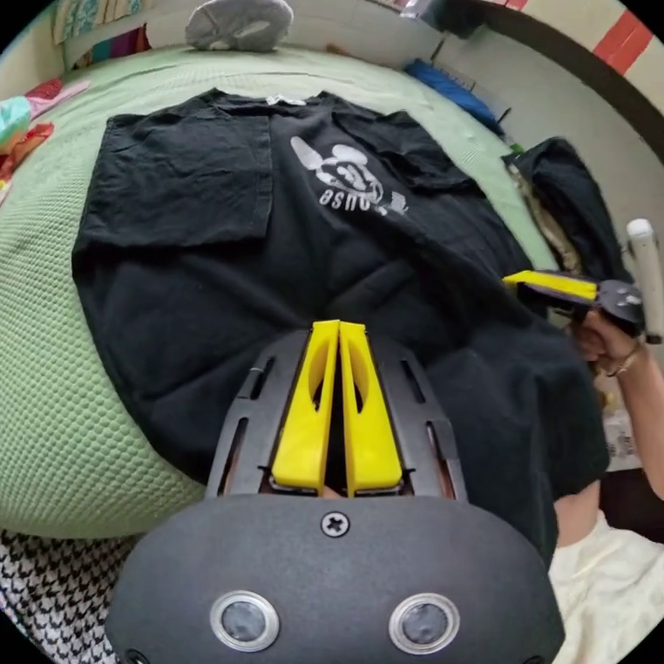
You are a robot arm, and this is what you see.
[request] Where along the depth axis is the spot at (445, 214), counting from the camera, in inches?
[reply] I'd estimate 11.9in.
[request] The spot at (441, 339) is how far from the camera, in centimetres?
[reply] Roughly 22.8cm from the viewpoint.
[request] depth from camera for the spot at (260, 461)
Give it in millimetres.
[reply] Maybe 64mm.
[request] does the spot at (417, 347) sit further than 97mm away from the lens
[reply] Yes.
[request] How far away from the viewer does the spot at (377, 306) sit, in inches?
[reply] It's 8.4in away.
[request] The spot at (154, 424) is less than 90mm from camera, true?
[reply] No.
